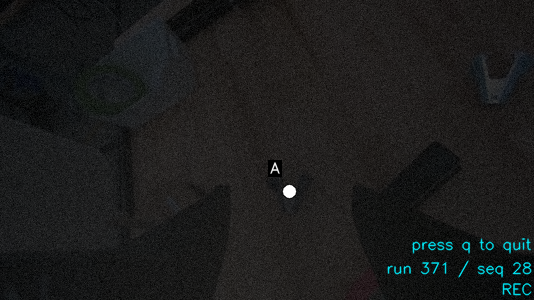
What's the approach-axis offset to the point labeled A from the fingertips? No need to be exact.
Roughly 226 millimeters ahead of the tips.
